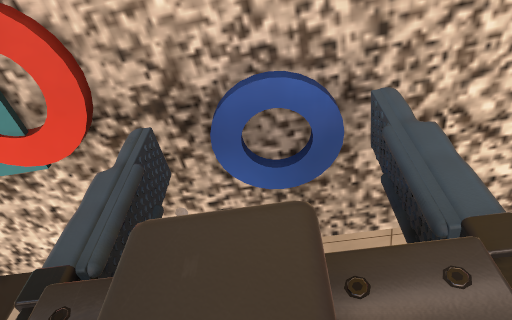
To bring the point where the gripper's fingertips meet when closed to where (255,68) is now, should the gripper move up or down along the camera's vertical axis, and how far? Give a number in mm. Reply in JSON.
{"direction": "up", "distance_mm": 35}

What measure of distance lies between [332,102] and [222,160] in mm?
70

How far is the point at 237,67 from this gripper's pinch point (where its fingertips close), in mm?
43

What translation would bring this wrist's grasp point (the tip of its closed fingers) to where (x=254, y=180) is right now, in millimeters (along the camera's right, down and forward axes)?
(-4, 24, 55)

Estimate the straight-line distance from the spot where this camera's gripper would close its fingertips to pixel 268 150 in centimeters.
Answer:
5.2

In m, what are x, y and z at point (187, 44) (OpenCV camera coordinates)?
(-0.033, -0.056, 0.171)

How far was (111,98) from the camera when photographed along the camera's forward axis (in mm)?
189

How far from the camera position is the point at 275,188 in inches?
8.53

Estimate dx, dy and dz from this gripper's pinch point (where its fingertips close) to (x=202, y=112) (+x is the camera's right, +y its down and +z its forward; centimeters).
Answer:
(-3.3, -1.5, 3.6)

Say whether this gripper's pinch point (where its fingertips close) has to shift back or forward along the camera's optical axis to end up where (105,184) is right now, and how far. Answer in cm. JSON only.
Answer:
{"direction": "back", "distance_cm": 3.4}

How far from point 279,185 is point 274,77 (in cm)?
7.1

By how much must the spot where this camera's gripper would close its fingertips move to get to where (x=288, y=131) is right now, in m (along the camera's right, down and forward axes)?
(0.016, -0.005, 0.043)

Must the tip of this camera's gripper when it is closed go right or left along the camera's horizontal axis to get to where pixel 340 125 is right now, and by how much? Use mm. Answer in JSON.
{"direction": "right", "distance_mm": 43}

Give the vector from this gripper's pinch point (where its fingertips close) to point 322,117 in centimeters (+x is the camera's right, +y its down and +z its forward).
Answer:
(3.2, -1.1, 2.8)

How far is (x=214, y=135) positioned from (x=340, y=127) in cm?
6.9

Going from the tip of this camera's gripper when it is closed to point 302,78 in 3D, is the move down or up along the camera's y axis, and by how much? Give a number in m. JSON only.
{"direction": "up", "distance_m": 0.030}

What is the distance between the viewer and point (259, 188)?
228 mm

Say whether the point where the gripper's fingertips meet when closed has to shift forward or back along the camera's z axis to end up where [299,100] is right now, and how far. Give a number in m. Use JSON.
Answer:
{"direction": "forward", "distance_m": 0.022}

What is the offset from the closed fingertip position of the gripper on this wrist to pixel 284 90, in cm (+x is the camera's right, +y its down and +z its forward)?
(1.1, -2.4, 1.9)

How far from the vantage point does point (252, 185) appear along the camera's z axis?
21.5cm
